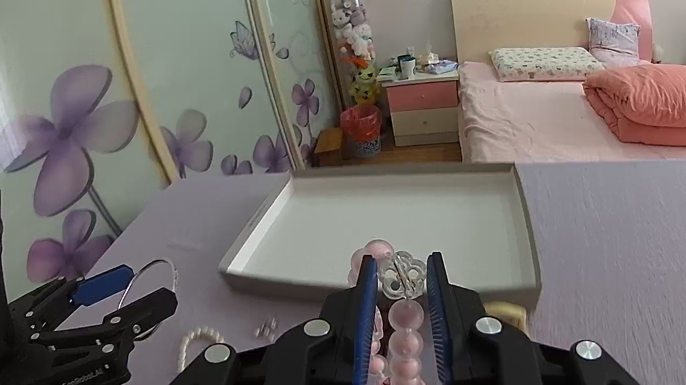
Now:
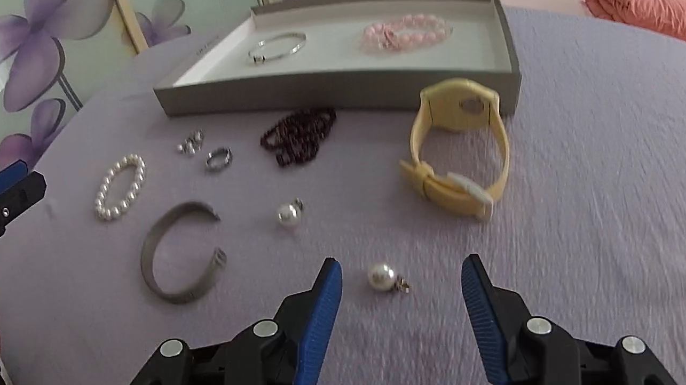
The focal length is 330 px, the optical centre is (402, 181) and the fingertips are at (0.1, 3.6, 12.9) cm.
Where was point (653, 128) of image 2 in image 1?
[647, 290]
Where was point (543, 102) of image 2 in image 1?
[557, 286]
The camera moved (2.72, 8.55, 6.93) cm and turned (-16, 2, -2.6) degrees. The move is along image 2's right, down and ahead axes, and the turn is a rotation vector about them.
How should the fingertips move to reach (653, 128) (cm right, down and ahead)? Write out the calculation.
Match in image 1: (647, 290)
Lens distortion: too large to triangulate
Depth by eye ≈ 20.0 cm
Right of the camera ≈ 19.7 cm
Down from the camera ≈ -4.2 cm
From the fingertips = (right, down, depth) - fingertips = (19.7, -4.2, 20.0) - (0.1, 3.6, 12.9) = (19.6, -7.8, 7.1) cm
Between the fingers? no
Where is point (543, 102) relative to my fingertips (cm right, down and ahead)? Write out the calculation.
Match in image 1: (557, 286)
Lens distortion: too large to triangulate
Depth by eye ≈ 22.7 cm
Right of the camera ≈ 10.6 cm
Down from the camera ≈ -6.0 cm
From the fingertips = (right, down, depth) - fingertips = (10.6, -6.0, 22.7) - (0.1, 3.6, 12.9) = (10.5, -9.6, 9.8) cm
Between the fingers? no
